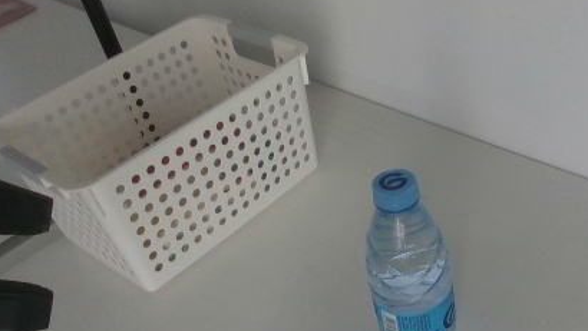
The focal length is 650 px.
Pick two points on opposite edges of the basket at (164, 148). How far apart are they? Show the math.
True size ≈ 22.0 cm
Edge pixels: (118, 56), (243, 223)
Size in the image = sqrt((243 - 118)^2 + (223 - 56)^2) = 209 px
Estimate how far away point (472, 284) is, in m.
0.579
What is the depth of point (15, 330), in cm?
27.2
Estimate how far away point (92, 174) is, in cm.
69.9
